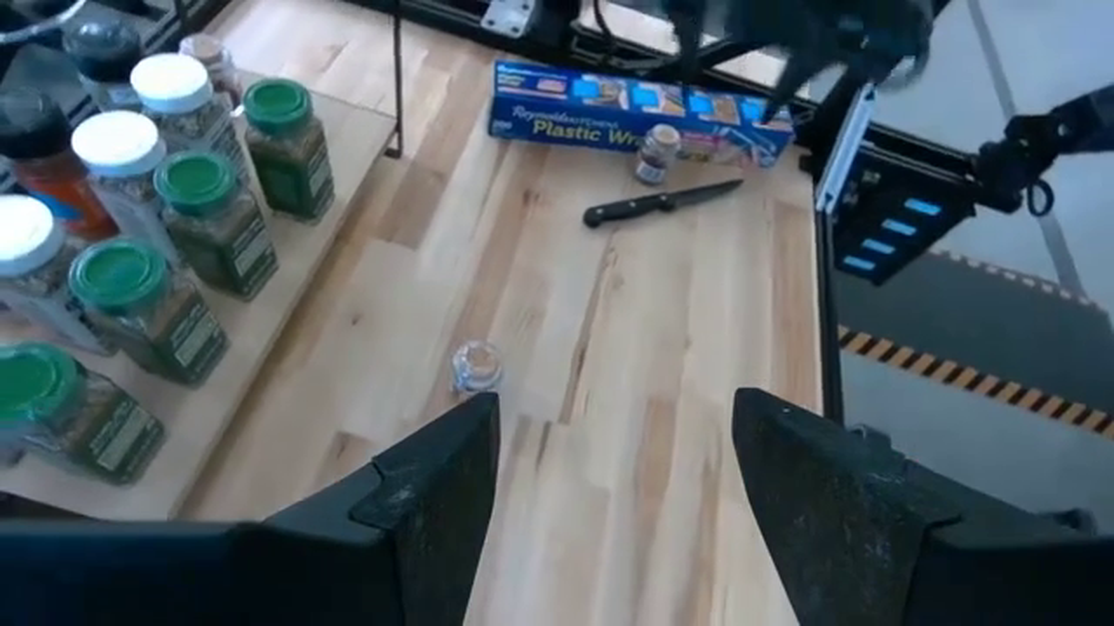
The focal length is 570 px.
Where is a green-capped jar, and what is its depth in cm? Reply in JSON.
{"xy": [214, 218], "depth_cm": 34.9}
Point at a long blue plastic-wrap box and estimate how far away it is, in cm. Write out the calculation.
Position in the image: (570, 106)
Opposite edges: (493, 98), (792, 133)
Span in the image = √((792 − 493)² + (133 − 98)²) = 301 px
Actual span ≈ 34.0 cm
Distance from the camera = focal length × actual span / span in the image = 570 × 34.0 / 301 = 64.4 cm
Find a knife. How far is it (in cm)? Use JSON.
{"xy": [624, 209], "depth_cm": 59.1}
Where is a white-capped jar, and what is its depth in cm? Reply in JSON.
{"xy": [117, 145], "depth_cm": 33.7}
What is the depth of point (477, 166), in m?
0.595
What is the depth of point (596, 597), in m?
0.409
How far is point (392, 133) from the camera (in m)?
0.534
